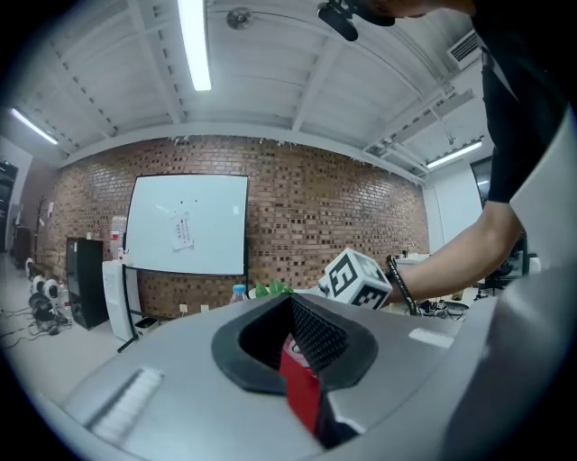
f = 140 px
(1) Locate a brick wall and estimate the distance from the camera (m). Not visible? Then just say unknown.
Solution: column 325, row 212, 1.73 metres
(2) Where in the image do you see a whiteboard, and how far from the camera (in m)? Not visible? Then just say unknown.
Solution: column 187, row 226, 1.01 metres
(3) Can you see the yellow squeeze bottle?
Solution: no
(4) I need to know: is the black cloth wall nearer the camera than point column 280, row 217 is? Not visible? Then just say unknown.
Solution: unknown
